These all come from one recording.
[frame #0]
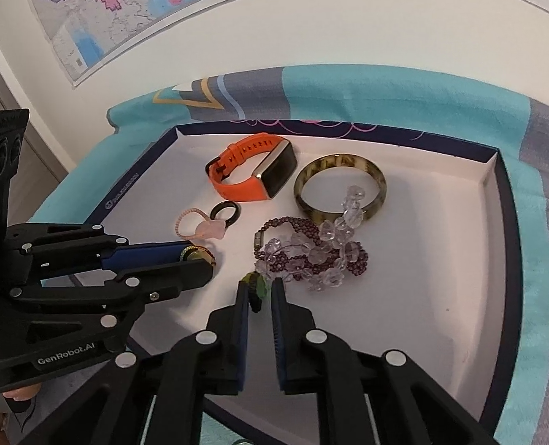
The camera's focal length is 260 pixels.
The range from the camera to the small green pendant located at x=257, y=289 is 0.12 metres.
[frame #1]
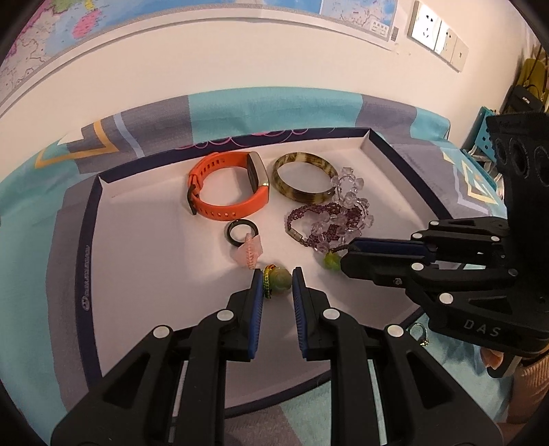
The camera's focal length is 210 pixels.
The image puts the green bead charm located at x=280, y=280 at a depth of 0.12 metres.
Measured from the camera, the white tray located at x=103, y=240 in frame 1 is 0.12 metres away.
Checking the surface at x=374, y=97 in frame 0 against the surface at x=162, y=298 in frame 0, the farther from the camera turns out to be the surface at x=374, y=97 in frame 0.
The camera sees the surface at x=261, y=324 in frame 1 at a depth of 0.11 metres.
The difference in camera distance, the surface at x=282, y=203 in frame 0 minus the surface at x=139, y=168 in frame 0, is -0.05 metres.
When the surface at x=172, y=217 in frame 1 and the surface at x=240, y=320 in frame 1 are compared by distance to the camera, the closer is the surface at x=240, y=320 in frame 1.
